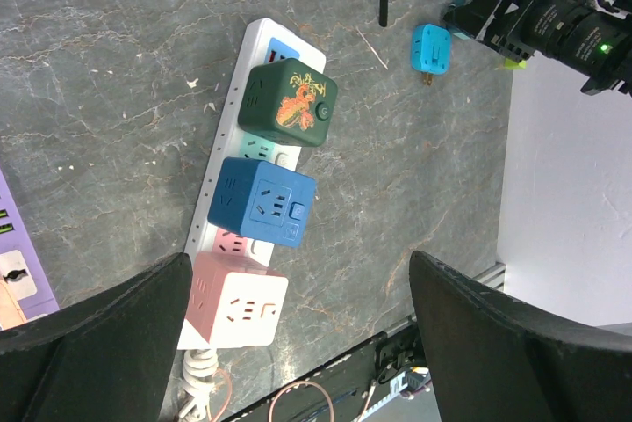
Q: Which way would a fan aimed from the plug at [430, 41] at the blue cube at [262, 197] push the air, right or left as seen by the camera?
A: left
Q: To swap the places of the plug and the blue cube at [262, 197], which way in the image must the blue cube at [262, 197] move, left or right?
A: right
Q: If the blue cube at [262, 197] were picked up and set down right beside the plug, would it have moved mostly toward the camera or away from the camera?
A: away from the camera
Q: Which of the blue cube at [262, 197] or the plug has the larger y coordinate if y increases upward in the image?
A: the plug
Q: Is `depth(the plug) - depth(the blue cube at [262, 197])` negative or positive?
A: positive
